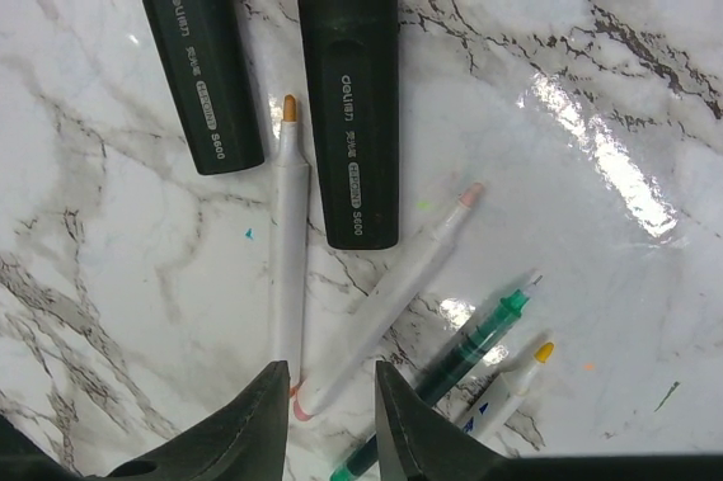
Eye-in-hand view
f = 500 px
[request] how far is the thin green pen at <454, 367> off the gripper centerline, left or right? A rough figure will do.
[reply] right 4 centimetres
